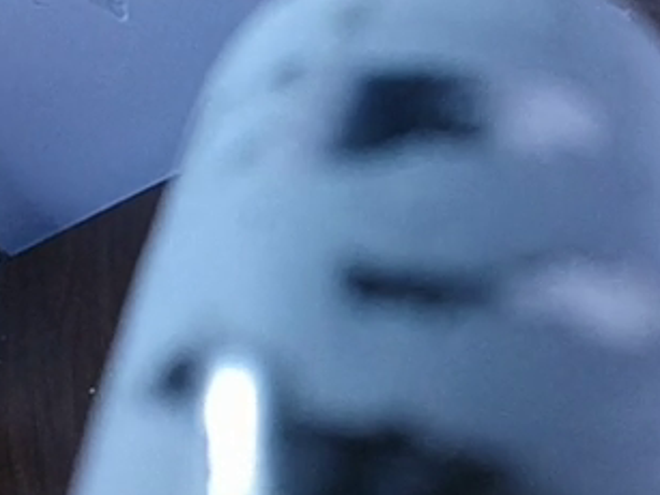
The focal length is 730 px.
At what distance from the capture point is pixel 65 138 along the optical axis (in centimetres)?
62.4

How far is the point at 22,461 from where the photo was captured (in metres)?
0.418

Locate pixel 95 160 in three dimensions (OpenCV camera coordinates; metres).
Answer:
(-0.215, -0.077, 0.643)

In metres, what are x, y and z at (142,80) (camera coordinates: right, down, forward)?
(-0.166, -0.144, 0.618)

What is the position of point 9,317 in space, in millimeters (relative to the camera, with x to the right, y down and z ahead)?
(-251, 57, 535)

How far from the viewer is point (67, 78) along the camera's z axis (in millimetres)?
595

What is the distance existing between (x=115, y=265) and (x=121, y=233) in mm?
39

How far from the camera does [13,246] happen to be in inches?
26.12

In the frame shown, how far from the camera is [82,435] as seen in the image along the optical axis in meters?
0.420

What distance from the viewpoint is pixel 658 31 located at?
1.815 feet

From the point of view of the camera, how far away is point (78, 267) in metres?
0.555

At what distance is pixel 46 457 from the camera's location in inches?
16.35

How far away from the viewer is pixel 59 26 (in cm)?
56.8
